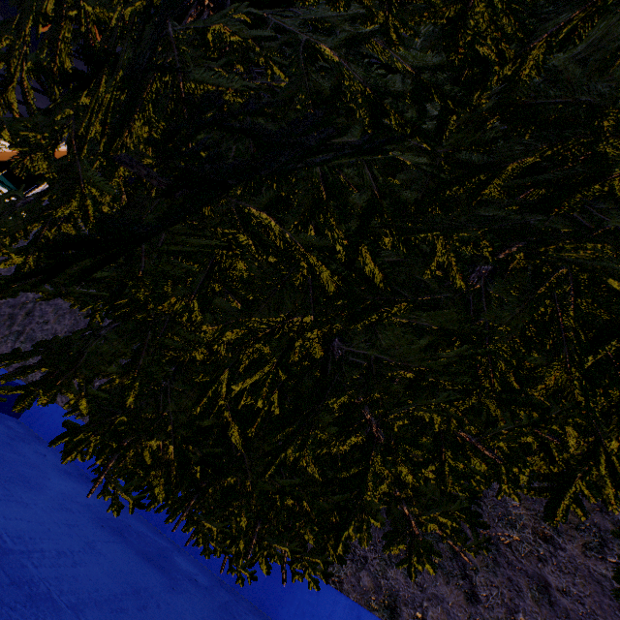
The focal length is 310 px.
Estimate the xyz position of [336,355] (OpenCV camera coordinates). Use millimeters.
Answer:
(124, 209, 1438)

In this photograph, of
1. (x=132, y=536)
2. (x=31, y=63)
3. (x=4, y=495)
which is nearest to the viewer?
(x=31, y=63)

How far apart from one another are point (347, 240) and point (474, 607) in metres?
3.71

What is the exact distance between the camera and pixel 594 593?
2.79 meters

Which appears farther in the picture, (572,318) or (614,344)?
(572,318)

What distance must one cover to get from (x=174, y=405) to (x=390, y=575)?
3026 mm

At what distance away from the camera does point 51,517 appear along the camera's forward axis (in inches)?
107

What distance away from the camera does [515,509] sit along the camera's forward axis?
3.27 meters

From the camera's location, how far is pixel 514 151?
4.44ft

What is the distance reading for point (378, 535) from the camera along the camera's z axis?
3.41 metres

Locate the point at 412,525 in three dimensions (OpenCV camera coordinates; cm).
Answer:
(51, 108, 156)

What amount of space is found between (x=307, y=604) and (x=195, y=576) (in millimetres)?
1176

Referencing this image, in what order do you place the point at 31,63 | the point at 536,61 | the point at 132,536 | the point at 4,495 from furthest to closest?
the point at 132,536
the point at 4,495
the point at 31,63
the point at 536,61

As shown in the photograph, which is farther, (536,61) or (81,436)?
(81,436)

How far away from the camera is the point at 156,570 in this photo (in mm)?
2820

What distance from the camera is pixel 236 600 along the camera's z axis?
3137mm

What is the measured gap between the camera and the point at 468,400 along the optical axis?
1260 millimetres

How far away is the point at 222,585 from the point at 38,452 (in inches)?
124

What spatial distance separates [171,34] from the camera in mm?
1542

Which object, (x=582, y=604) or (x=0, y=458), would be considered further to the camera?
(x=0, y=458)

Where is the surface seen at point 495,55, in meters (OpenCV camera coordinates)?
(0.88, -1.20, 1.47)

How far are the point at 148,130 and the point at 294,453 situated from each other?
57.4 inches

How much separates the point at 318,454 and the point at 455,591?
260 cm
